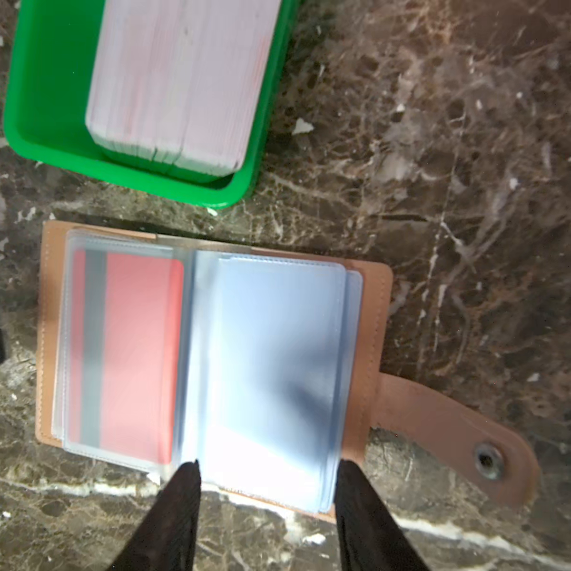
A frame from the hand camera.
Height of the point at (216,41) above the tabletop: 46 mm
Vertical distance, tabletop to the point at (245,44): 46 mm
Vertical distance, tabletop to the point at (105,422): 20 mm
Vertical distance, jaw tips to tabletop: 49 mm
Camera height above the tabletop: 139 mm
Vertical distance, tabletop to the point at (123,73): 47 mm
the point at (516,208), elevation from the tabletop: 0 mm
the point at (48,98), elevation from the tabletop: 37 mm
